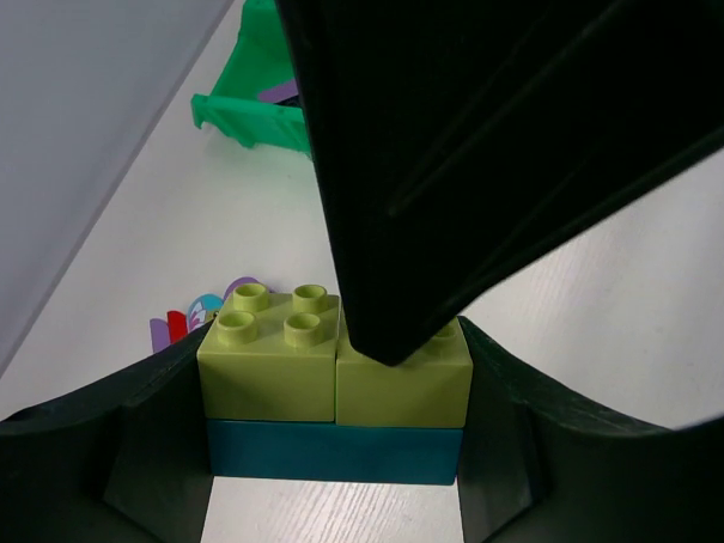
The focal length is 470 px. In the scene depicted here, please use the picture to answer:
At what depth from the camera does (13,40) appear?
44.3 centimetres

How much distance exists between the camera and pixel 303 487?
352mm

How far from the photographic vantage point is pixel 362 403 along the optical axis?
10.6 centimetres

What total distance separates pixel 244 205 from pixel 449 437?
0.396 m

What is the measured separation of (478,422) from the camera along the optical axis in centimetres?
10.0

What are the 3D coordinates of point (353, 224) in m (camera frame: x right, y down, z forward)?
(-0.001, -0.008, 0.081)

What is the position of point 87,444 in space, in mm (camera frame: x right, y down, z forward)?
(-40, 25, 67)

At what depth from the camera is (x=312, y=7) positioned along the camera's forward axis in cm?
6.1

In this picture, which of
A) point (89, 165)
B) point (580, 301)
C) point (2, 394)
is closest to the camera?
point (580, 301)

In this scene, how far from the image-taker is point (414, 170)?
7.3 cm

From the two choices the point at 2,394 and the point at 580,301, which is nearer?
the point at 580,301

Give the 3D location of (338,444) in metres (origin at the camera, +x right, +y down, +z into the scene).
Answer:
(-0.006, 0.041, 0.111)

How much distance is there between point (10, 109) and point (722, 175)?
2.056 ft

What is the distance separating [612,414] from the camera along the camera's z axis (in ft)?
0.251

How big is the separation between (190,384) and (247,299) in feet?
0.080

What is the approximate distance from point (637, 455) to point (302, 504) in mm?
350

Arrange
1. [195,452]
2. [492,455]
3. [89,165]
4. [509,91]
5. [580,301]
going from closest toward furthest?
[509,91] → [492,455] → [195,452] → [580,301] → [89,165]

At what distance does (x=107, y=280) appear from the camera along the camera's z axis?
0.495 m

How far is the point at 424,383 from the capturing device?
0.104m

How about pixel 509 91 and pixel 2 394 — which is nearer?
pixel 509 91

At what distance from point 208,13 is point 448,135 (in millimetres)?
655

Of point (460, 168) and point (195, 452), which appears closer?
point (460, 168)

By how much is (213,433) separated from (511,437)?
0.231 feet
